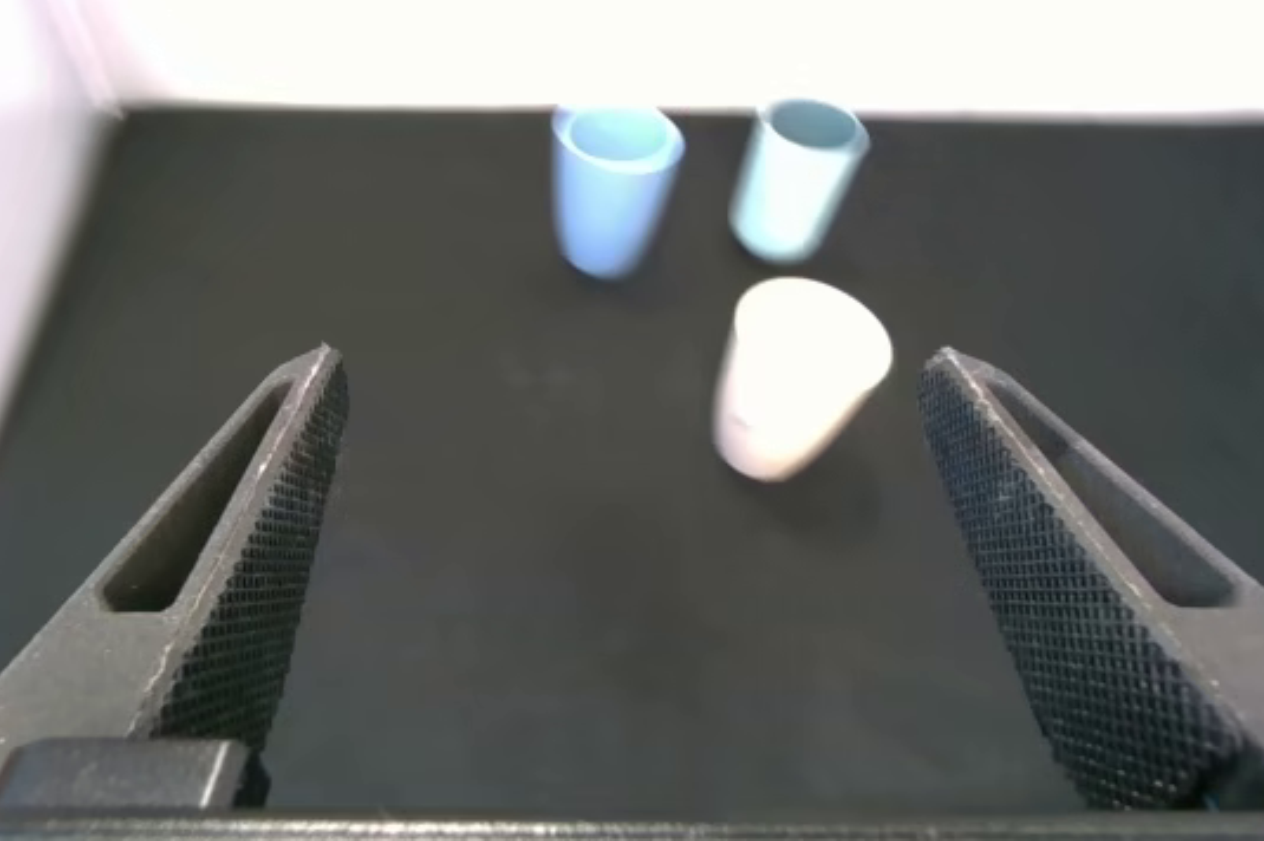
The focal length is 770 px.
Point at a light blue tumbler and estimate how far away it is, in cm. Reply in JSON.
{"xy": [620, 171], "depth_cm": 46.3}
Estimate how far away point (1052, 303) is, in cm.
57.2
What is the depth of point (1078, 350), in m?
0.543
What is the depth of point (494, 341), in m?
0.510
